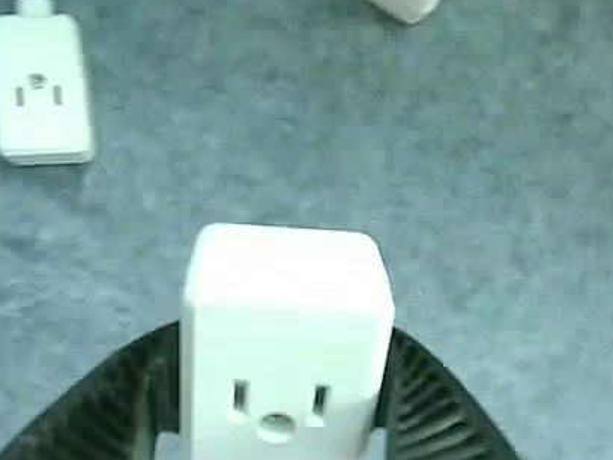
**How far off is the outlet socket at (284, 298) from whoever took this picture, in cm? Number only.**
10

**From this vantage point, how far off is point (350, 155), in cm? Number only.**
27

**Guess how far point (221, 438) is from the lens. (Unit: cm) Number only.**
11

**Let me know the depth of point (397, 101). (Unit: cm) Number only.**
27

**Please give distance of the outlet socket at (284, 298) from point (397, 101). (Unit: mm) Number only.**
180

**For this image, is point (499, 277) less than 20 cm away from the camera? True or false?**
false

